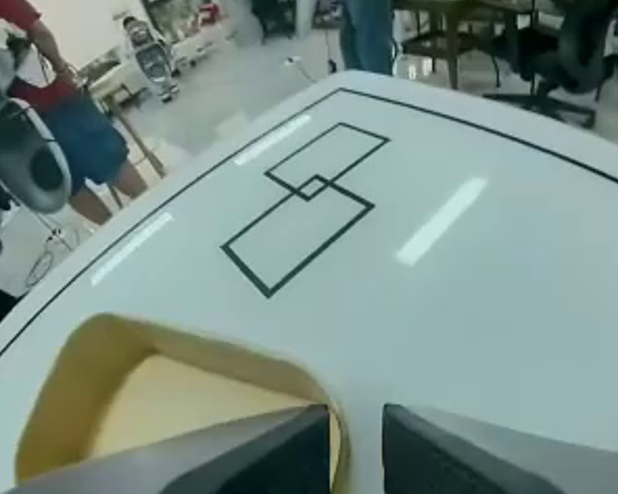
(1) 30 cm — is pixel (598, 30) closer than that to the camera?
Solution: no
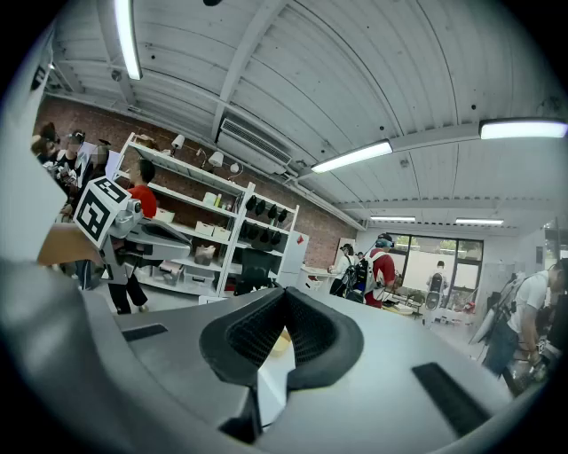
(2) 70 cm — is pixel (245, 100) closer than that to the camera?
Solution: no
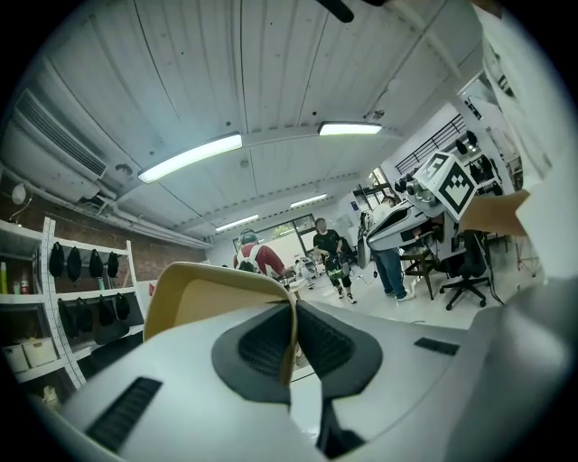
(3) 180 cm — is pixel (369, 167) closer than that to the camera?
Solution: no
